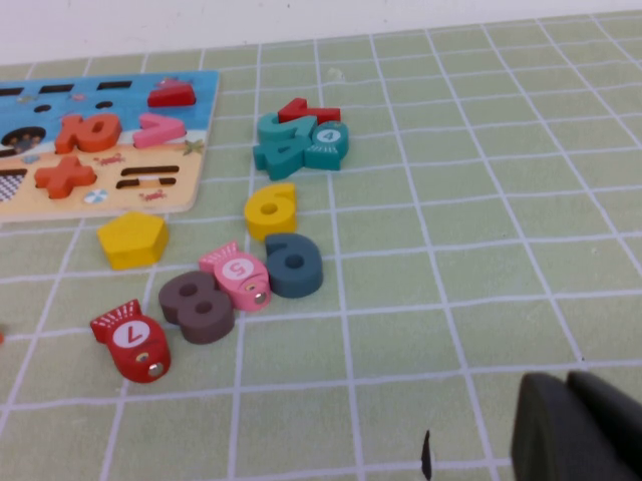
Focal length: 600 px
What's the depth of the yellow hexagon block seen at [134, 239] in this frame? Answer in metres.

0.331 metres

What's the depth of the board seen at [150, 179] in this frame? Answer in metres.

0.391 metres

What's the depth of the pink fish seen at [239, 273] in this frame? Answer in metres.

0.310 metres

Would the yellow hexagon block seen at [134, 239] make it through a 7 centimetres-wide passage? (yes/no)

Yes

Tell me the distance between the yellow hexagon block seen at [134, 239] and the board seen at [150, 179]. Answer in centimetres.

7.3 centimetres

